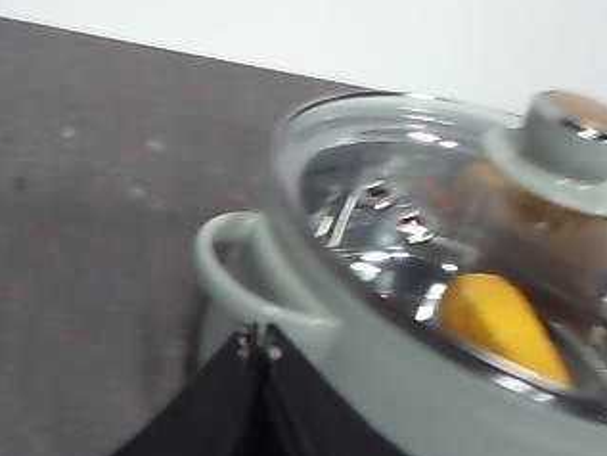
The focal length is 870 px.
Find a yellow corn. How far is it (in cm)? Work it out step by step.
Pixel: (504, 326)
Endpoints: (445, 293), (555, 344)
Size in pixels = sqrt((555 - 445)^2 + (344 - 293)^2) = 121 px
Real size ≈ 5.7 cm
Distance from the camera = focal length * real size / size in pixels = 870 * 5.7 / 121 = 41.0 cm
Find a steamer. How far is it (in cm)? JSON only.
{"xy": [399, 387], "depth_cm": 29.8}
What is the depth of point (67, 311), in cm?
46.4
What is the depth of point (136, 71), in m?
0.761
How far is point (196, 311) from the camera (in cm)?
49.3
